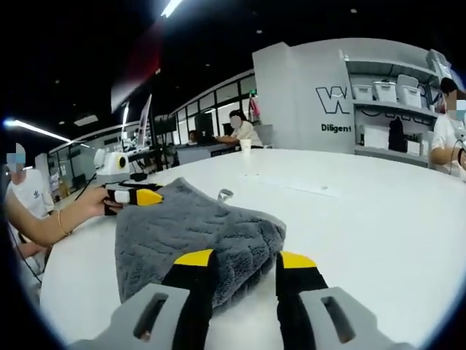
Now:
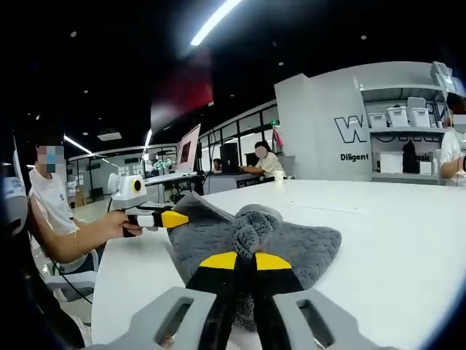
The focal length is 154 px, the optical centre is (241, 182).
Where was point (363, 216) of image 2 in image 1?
[334, 202]
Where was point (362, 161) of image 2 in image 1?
[344, 133]
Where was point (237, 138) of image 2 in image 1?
[215, 109]
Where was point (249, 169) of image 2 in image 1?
[224, 139]
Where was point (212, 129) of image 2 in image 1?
[189, 101]
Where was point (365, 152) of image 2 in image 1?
[348, 123]
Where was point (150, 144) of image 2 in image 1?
[127, 122]
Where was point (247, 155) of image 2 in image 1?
[224, 125]
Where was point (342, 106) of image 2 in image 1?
[325, 77]
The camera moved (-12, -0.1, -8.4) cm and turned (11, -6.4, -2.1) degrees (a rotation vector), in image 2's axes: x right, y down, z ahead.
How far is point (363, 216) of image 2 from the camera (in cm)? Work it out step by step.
In image 1: (334, 202)
Lens distortion: too large to triangulate
Estimated depth ≈ 29.5 cm
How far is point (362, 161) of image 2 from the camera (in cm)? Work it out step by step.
In image 1: (344, 133)
Lens distortion: too large to triangulate
Estimated depth ≈ 193.2 cm
